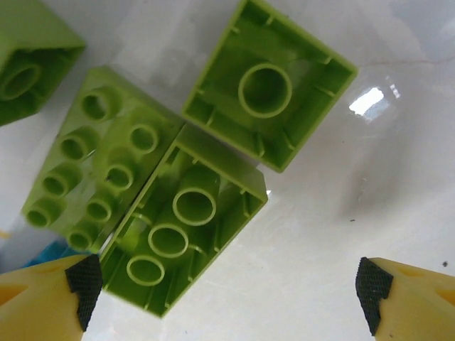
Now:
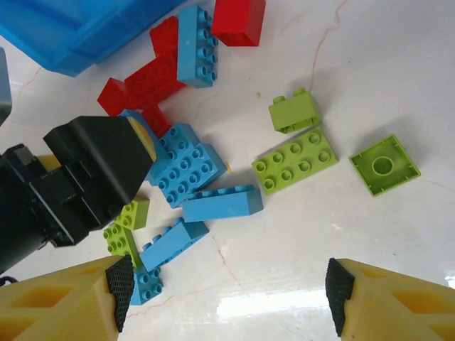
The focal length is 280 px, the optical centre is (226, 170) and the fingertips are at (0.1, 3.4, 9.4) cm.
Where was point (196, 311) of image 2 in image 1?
out of view
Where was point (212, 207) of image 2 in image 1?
out of view
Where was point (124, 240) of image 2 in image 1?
out of view
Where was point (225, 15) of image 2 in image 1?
out of view
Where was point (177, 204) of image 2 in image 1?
out of view
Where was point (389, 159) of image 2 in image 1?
[275, 67]
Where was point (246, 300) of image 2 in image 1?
out of view
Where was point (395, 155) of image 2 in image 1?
[279, 51]
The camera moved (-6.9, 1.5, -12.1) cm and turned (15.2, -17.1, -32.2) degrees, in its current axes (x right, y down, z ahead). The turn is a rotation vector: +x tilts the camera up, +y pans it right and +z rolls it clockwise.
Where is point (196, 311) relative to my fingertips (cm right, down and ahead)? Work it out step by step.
Match in image 1: out of view, so can't triangulate
Depth by eye ≈ 28.0 cm
Right of the camera = (x - centre x) · depth / focal length = (196 - 226) · 28.0 / 280 = -3.0 cm
Down from the camera = (y - centre y) · depth / focal length = (311 - 170) · 28.0 / 280 = 14.1 cm
Offset = (right, down, depth) - fingertips = (-3.0, 14.1, 28.0) - (0.1, 3.4, 9.4) = (-3.1, 10.7, 18.6) cm
Between the fingers? no
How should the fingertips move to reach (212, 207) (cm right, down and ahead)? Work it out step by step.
Match in image 1: out of view, so can't triangulate
Depth by eye ≈ 23.4 cm
Right of the camera = (x - centre x) · depth / focal length = (212 - 226) · 23.4 / 280 = -1.2 cm
Down from the camera = (y - centre y) · depth / focal length = (207 - 170) · 23.4 / 280 = 3.1 cm
Offset = (right, down, depth) - fingertips = (-1.2, 3.1, 23.4) - (0.1, 3.4, 9.4) = (-1.3, -0.3, 14.0) cm
Between the fingers? no
